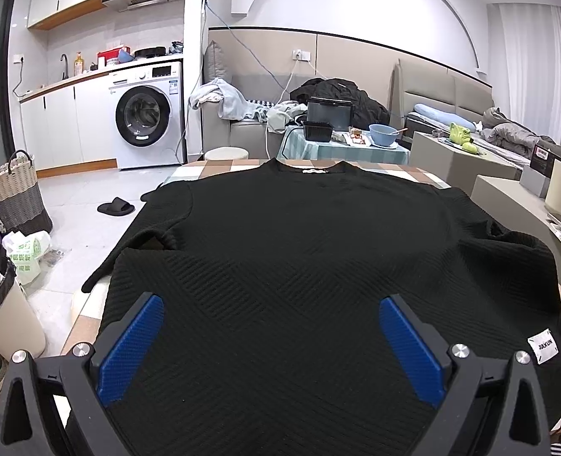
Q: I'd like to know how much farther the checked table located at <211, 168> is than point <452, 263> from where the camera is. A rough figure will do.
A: The checked table located at <211, 168> is farther from the camera than point <452, 263> by 14 inches.
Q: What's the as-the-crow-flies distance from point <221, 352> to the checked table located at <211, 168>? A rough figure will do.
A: Going straight from point <221, 352> to the checked table located at <211, 168> covers 23 inches.
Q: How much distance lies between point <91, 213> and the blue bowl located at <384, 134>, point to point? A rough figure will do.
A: Measured point to point, point <91, 213> and the blue bowl located at <384, 134> are 81 inches apart.
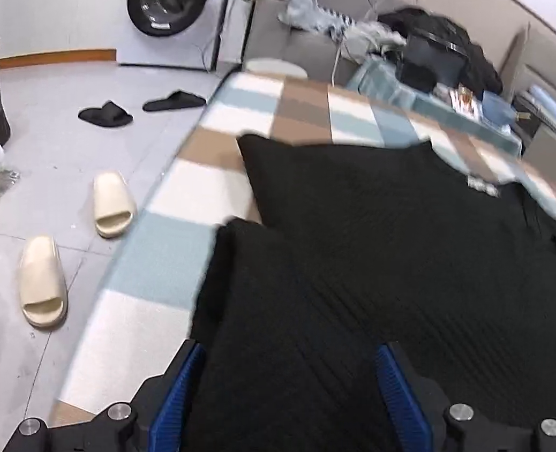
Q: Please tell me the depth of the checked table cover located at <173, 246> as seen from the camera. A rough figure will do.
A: Measured from the camera, the checked table cover located at <173, 246> is 8 inches away.
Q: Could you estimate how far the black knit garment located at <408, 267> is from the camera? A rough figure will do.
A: The distance between the lens and the black knit garment located at <408, 267> is 8 inches.
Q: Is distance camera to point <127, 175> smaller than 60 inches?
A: yes
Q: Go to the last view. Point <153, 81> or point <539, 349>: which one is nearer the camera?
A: Between point <153, 81> and point <539, 349>, the one that comes first in depth is point <539, 349>.
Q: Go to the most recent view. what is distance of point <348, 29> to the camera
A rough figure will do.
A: Point <348, 29> has a depth from the camera of 59 inches.
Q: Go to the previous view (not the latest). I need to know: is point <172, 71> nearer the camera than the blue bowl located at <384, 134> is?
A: no
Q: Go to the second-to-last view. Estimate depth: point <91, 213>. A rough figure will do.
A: Point <91, 213> is at a depth of 57 inches.
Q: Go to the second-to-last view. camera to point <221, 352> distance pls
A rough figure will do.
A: The estimated depth of point <221, 352> from the camera is 9 inches.
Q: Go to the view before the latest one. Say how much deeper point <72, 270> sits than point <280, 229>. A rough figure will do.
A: The additional distance from the camera to point <72, 270>, beyond point <280, 229>, is 22 inches.
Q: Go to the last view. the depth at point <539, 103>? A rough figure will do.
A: The distance between the camera and point <539, 103> comes out to 84 inches.
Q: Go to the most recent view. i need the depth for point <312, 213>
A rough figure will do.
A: The depth at point <312, 213> is 9 inches.
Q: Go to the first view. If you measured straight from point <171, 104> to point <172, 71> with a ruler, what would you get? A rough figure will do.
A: The distance separating point <171, 104> and point <172, 71> is roughly 12 inches.
